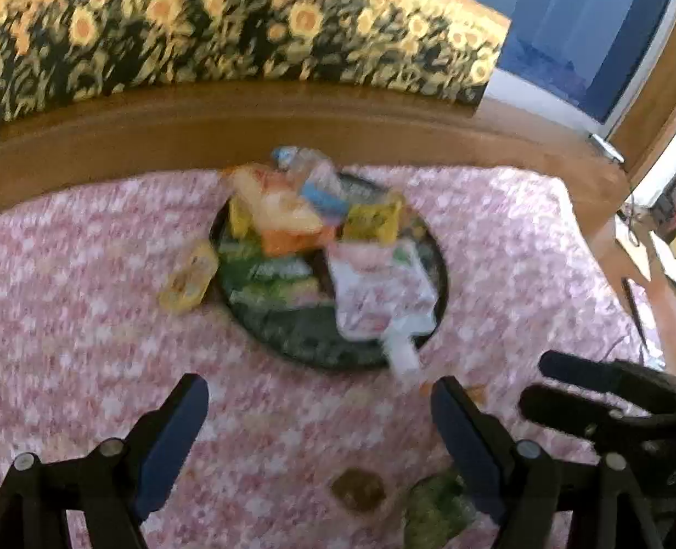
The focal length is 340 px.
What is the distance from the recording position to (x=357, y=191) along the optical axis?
0.943 ft

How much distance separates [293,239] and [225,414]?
0.106 m

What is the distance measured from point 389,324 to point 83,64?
0.970ft

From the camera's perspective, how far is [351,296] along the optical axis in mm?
195

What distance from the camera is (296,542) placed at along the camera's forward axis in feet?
0.438

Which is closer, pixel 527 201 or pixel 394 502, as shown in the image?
pixel 394 502

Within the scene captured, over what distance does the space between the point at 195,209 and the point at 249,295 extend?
0.337 ft

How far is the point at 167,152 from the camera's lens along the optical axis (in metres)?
0.217

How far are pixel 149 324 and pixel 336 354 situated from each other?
0.118m

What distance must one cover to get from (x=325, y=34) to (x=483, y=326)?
0.270 metres

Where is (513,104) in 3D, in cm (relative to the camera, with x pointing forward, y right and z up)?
(41.2, 26.9, 25.9)

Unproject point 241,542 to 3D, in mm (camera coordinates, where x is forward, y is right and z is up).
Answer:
(126, -47, -137)

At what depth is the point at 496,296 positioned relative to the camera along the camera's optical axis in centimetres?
27.3

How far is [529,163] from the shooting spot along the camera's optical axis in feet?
1.235

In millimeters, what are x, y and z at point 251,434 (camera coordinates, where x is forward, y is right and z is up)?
(164, -47, -87)

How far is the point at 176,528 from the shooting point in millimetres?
120

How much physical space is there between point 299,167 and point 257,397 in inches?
6.05

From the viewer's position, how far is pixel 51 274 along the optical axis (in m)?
0.174

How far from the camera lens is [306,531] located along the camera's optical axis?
0.139 m

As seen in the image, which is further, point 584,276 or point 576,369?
point 584,276

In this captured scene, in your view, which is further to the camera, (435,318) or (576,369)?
(435,318)

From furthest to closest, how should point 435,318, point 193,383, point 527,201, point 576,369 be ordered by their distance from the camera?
point 527,201
point 435,318
point 576,369
point 193,383

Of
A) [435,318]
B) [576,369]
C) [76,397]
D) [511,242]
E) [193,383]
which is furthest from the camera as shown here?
[511,242]
